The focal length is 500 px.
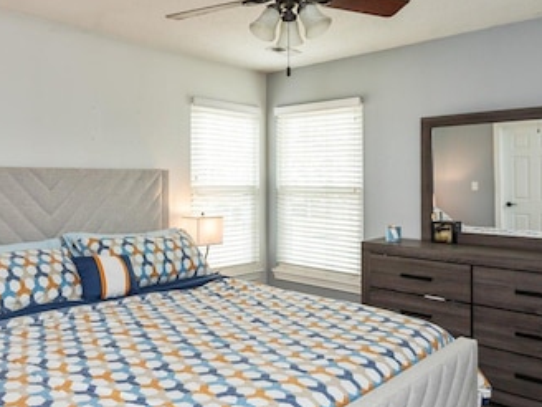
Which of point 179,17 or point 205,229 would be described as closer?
point 179,17

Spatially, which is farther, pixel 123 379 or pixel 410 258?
pixel 410 258

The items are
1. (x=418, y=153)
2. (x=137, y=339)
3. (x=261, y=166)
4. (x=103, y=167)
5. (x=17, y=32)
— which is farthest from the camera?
(x=261, y=166)

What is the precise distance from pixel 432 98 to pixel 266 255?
2.05 metres

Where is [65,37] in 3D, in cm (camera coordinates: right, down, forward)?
(-138, -112, 320)

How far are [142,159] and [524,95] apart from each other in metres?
2.66

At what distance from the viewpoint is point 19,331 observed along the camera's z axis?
204 centimetres

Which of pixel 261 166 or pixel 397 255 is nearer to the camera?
pixel 397 255

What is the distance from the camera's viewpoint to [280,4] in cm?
206

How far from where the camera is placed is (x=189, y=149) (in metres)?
4.16

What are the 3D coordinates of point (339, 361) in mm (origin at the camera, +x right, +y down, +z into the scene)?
(234, 567, 1868)

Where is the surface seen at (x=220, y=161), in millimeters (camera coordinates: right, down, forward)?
(-468, -378, 4482)

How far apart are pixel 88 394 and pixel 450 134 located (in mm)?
3241

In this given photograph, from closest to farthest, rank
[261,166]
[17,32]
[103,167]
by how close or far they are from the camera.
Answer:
[17,32] < [103,167] < [261,166]

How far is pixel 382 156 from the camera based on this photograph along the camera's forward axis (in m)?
4.26

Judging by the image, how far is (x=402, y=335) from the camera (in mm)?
2235

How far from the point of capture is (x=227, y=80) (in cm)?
449

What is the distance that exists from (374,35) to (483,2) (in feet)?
2.48

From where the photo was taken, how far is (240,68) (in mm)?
4614

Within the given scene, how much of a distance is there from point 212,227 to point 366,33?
1799mm

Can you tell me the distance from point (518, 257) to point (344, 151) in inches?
64.8

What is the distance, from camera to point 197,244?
153 inches

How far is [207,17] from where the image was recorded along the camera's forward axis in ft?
10.5
